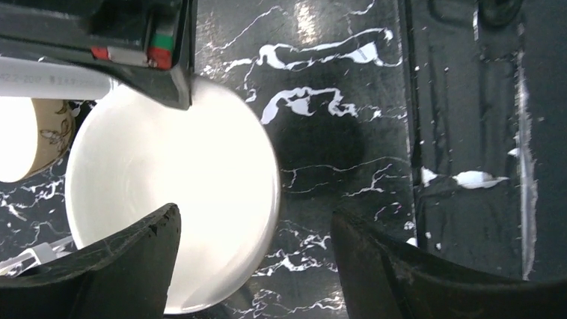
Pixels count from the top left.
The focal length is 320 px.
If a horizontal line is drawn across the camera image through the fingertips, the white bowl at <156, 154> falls above it.
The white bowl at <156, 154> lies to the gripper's left.
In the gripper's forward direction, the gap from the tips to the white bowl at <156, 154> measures 0.04 metres.
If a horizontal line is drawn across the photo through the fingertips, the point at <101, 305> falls below it.
